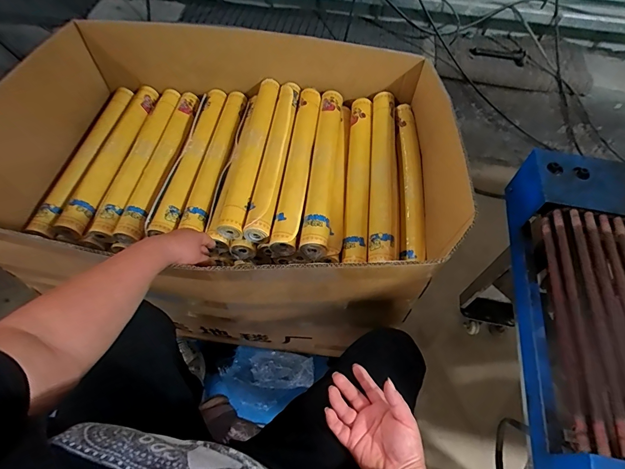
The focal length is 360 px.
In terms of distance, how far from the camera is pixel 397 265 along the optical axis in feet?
1.91

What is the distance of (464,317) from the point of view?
1.22 meters

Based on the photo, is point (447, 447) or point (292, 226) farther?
point (447, 447)

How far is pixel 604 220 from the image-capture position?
61.9cm

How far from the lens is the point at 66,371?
0.38 meters

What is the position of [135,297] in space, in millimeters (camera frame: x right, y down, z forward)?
(-236, 84, 479)

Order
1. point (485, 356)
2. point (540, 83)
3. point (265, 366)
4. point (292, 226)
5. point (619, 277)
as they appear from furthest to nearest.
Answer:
point (540, 83), point (485, 356), point (265, 366), point (292, 226), point (619, 277)

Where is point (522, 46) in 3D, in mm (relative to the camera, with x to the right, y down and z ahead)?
(810, -722, 1385)

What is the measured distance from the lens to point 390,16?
1447 mm

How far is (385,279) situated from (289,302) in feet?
0.64

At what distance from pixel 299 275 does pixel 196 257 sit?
0.567 ft

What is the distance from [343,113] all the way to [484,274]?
618 millimetres

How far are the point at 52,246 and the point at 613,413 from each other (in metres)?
0.86

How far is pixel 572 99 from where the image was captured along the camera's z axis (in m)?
1.32

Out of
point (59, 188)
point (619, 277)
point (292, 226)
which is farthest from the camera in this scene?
point (59, 188)

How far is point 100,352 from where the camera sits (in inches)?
16.75

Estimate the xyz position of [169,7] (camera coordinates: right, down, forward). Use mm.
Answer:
(-587, -935, 1481)

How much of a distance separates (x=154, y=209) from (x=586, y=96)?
150.7 centimetres

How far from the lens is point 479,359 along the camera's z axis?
1.18 metres

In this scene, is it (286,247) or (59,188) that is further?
(59,188)

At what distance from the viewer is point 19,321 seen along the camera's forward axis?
37.9 cm

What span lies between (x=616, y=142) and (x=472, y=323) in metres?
0.93

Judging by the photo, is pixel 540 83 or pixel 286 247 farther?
pixel 540 83
